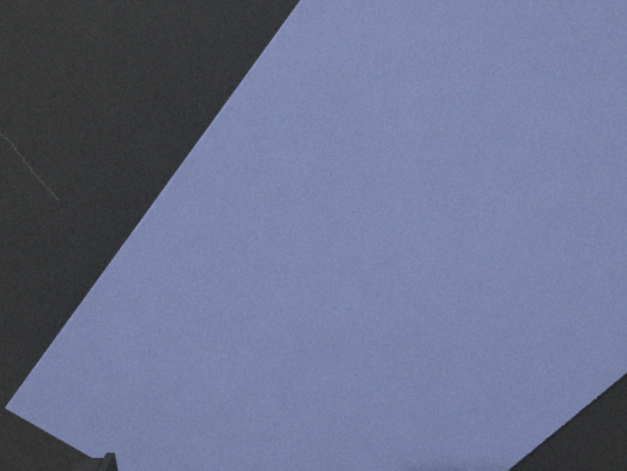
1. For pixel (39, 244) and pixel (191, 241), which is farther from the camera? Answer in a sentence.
Checking pixel (39, 244) against pixel (191, 241), the farther from the camera turns out to be pixel (39, 244).
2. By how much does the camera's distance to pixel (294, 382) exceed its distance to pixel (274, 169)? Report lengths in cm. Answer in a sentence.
The front-to-back separation from pixel (274, 169) back to pixel (294, 382) is 2.2 cm.
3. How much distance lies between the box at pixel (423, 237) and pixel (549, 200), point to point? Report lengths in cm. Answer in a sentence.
As the crow flies, the box at pixel (423, 237) to pixel (549, 200) is 3.0 cm.
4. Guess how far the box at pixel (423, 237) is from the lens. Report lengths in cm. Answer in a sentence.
The photo places the box at pixel (423, 237) at a depth of 13.6 cm.
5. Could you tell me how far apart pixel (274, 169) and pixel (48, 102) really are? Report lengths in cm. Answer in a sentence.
The estimated distance from pixel (48, 102) to pixel (274, 169) is 6.5 cm.
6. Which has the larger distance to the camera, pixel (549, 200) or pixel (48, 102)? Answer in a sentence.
Of pixel (549, 200) and pixel (48, 102), the one sitting further away is pixel (48, 102).
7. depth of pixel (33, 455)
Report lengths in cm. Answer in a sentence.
From where the picture was taken, pixel (33, 455) is about 19.8 cm away.
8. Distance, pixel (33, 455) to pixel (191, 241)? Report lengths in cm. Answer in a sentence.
Taking depth into account, pixel (33, 455) and pixel (191, 241) are 11.2 cm apart.
